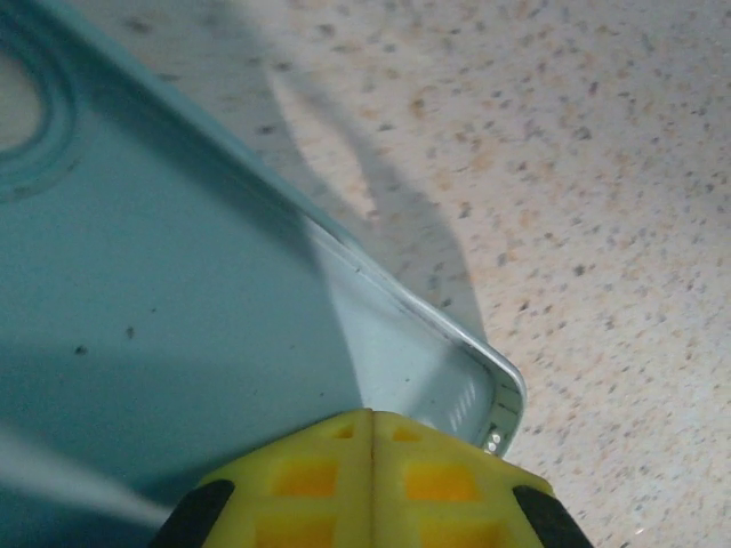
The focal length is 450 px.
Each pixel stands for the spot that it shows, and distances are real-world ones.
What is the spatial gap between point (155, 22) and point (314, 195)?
3.6 centimetres

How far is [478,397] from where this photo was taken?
0.105 meters

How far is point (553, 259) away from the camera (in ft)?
0.386

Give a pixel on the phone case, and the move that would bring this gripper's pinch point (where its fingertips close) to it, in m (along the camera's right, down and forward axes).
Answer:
[173,297], offset (-0.031, -0.030, -0.024)

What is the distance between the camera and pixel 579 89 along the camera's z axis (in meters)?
0.113

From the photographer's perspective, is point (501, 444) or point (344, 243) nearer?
point (344, 243)

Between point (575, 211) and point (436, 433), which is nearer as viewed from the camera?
point (436, 433)

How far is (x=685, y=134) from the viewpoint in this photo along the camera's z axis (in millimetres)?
140

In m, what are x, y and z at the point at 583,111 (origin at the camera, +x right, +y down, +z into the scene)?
(0.057, -0.042, 0.115)

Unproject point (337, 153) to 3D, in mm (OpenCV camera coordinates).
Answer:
(-5, -23, 84)

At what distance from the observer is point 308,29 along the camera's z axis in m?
0.078

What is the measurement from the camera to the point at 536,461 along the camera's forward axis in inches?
5.01

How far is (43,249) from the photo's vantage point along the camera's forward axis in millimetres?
60

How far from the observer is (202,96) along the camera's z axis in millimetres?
71

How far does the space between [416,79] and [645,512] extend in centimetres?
17.6

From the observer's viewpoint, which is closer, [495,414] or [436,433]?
[436,433]
